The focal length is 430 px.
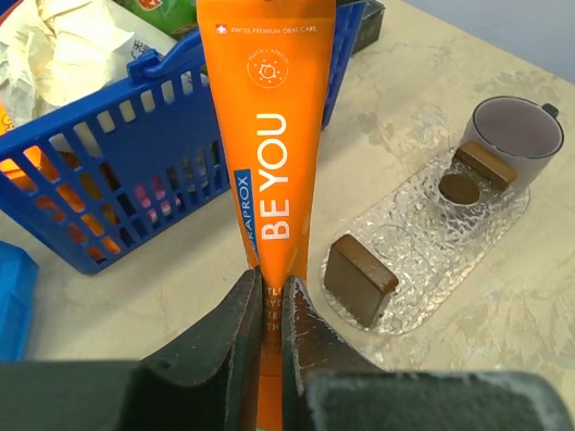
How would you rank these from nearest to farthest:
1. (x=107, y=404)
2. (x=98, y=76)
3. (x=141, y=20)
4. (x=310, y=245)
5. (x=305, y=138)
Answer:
(x=107, y=404), (x=305, y=138), (x=98, y=76), (x=141, y=20), (x=310, y=245)

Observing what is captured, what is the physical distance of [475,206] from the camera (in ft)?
1.27

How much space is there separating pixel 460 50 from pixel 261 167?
62.1cm

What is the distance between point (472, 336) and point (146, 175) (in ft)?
1.06

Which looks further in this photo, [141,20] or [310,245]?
[310,245]

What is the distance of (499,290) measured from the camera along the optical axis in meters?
0.41

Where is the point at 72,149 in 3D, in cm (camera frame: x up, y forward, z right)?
(4.4, 28.5, -14.4)

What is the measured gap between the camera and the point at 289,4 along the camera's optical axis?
0.420 ft

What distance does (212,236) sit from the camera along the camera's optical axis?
44.0cm

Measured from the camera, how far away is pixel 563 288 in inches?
16.30

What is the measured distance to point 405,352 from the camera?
0.38 metres

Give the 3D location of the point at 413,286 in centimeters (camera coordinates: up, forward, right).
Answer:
(-6.8, 40.7, 12.2)

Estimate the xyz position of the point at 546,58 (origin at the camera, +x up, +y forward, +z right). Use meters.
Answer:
(0.242, 0.636, 0.398)

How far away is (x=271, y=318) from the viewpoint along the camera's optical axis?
0.14 meters

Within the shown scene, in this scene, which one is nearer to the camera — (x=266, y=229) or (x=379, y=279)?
(x=266, y=229)

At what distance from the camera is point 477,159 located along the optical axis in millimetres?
398

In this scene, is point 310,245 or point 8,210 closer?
point 8,210

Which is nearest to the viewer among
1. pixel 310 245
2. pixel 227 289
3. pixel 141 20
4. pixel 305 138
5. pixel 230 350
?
pixel 230 350

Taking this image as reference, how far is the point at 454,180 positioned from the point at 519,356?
17.1 centimetres

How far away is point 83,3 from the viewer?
0.28 meters

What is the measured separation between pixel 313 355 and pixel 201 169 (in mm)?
348

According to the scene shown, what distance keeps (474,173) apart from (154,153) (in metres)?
0.29

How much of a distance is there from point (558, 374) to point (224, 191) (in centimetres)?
36.4
